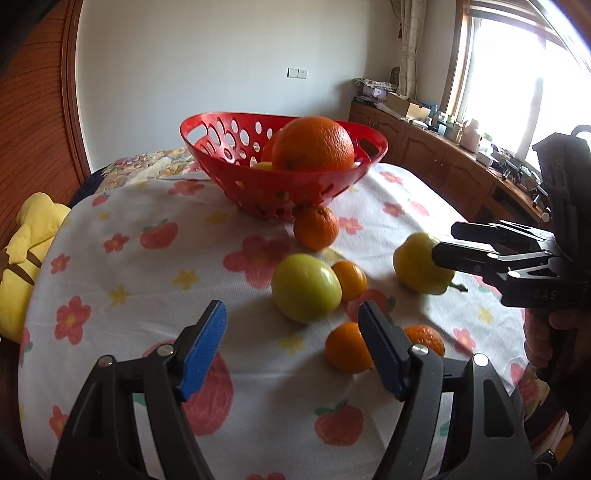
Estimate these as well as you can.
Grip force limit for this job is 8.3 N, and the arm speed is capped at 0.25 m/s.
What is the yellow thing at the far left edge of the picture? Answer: It looks like a yellow plush toy or cushion.
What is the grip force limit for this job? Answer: The grip force limit is 8.3 N.
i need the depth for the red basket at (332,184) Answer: 194 millimeters
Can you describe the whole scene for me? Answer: A table covered with a white cloth printed with flowers and strawberries holds several fruits and a red bowl with holes in its sides. Gripper jaws reach in from the bottom, and a second hand-held gripper comes in from the right. Behind the table are a wooden cabinet with items on top and a bright window.
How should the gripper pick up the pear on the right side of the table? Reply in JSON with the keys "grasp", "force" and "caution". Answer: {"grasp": "close the jaws around the widest part of the body", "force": "gentle", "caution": "avoid pulling on the stem or bruising the skin"}
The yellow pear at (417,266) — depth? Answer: 183 millimeters
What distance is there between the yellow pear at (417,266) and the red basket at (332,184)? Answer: 107 millimeters
